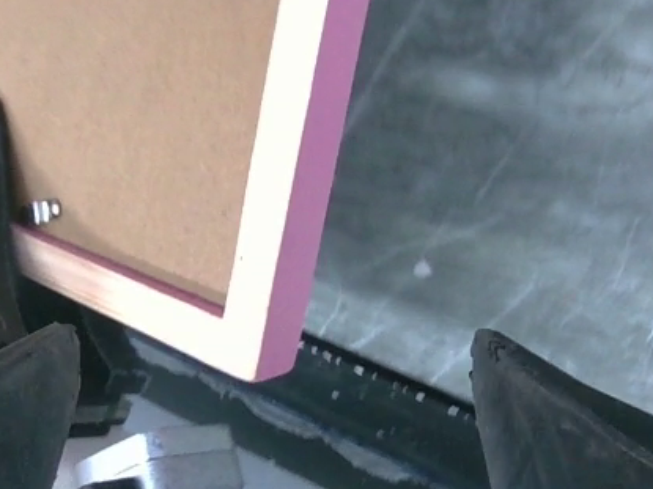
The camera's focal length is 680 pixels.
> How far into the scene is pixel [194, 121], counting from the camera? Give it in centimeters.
I'd estimate 20.8 cm.
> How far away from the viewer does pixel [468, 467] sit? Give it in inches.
Roughly 16.5 in from the viewpoint.
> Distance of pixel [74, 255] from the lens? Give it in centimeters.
Depth: 23.9 cm.
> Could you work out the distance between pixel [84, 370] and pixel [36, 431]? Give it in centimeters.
13.6 cm
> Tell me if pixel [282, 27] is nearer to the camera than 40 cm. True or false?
true
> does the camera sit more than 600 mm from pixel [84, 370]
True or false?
false
